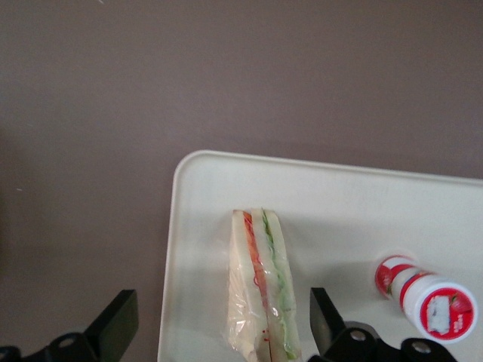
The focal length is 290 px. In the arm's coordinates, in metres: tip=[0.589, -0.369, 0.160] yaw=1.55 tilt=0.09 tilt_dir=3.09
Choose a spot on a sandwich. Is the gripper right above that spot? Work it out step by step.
Sandwich: at (262, 327)
Going straight down, the gripper lands at: (231, 224)
Gap right in the picture ≈ 0.027 m
Gap up in the picture ≈ -0.069 m
Picture right, in the arm's axes = (cos(yaw), sin(yaw)) = (cos(1.55), sin(1.55)) = (0.021, 1.000)
Picture up, in the arm's axes = (-sin(yaw), cos(yaw)) = (-1.000, 0.021)
Move = gap right · picture right + gap up · picture up = 0.027 · (0.021, 1.000) + (-0.069) · (-1.000, 0.021) = (0.070, 0.026) m
Goal = tip + move = (0.589, -0.369) + (0.070, 0.026) = (0.659, -0.343) m
Distance to move = √(0.070² + 0.026²) = 0.075 m
Lined up (within 0.02 m)? 0.075 ≥ 0.02, so no
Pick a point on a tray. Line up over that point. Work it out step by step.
Tray: at (348, 216)
Going straight down, the gripper lands at: (231, 224)
Gap right in the picture ≈ 0.127 m
Gap up in the picture ≈ 0.005 m
Picture right, in the arm's axes = (cos(yaw), sin(yaw)) = (cos(1.55), sin(1.55)) = (0.021, 1.000)
Picture up, in the arm's axes = (-sin(yaw), cos(yaw)) = (-1.000, 0.021)
Move = gap right · picture right + gap up · picture up = 0.127 · (0.021, 1.000) + 0.005 · (-1.000, 0.021) = (-0.002, 0.127) m
Goal = tip + move = (0.589, -0.369) + (-0.002, 0.127) = (0.587, -0.242) m
Distance to move = √((-0.002)² + 0.127²) = 0.127 m
Lined up already (within 0.02 m)? 0.127 ≥ 0.02, so no
